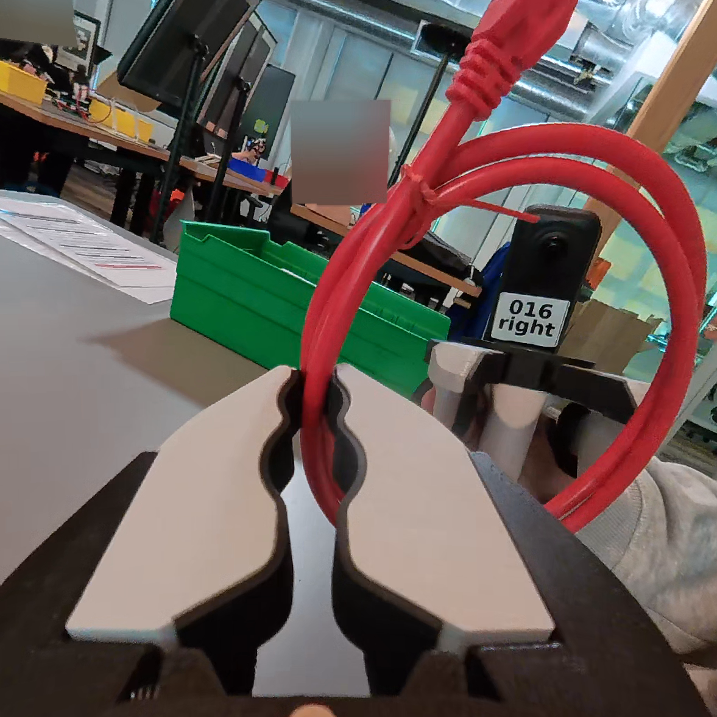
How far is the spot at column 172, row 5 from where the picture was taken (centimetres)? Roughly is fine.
101 cm.
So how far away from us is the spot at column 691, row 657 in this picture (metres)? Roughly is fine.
0.34 m.
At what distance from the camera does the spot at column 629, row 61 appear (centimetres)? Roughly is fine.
440 cm.
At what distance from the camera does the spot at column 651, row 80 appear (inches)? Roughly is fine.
152 in.
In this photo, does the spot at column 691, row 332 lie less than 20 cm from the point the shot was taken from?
Yes.
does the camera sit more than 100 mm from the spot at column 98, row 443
Yes.
